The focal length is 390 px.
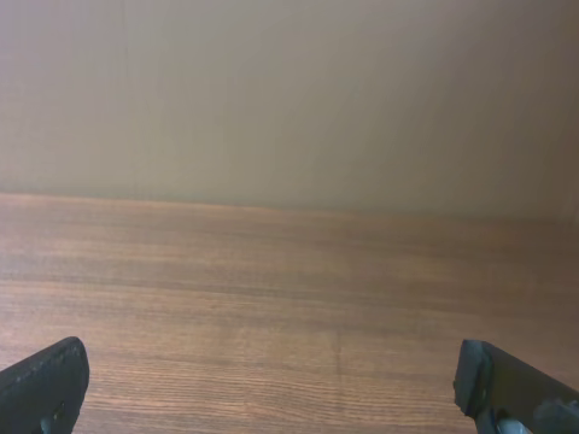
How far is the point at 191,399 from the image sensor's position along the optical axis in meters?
0.297

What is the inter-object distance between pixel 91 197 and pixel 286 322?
41.6cm

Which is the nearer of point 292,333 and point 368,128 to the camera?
point 292,333

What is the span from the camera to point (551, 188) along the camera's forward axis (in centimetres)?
64.7

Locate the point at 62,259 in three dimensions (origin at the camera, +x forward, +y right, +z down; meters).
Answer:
(0.453, -0.270, 0.051)

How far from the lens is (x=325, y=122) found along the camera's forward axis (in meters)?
0.593

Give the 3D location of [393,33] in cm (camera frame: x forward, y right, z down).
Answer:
(54.4, 14.5, -25.6)

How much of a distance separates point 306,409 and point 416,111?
0.458m

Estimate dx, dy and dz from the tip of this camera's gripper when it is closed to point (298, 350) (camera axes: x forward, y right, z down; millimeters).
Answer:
(258, 11, 86)

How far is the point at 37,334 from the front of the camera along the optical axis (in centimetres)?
34.4

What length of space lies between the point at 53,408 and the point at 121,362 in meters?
0.275

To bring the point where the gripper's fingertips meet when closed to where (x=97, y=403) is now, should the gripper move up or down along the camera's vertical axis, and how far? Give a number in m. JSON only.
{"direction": "down", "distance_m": 0.105}

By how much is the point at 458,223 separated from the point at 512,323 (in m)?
0.241

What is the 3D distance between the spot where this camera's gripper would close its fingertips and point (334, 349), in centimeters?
27.9

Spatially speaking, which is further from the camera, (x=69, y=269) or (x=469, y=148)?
(x=469, y=148)

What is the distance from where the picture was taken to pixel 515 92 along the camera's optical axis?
0.581 m

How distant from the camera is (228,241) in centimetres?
52.0

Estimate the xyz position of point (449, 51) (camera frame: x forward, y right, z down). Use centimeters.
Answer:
(55.6, 22.6, -23.5)

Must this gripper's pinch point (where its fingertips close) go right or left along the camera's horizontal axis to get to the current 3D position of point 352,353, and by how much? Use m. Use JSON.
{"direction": "right", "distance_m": 0.060}

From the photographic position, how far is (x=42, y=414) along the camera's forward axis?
3.01 inches

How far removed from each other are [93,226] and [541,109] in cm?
67.6

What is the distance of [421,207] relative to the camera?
2.144 feet

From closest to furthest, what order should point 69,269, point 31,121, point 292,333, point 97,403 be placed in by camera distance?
point 97,403, point 292,333, point 69,269, point 31,121

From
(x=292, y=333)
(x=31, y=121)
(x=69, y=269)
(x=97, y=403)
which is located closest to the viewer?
(x=97, y=403)

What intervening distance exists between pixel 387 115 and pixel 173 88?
0.321 metres

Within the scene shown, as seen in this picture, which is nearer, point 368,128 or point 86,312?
point 86,312

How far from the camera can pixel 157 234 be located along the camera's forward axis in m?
0.527
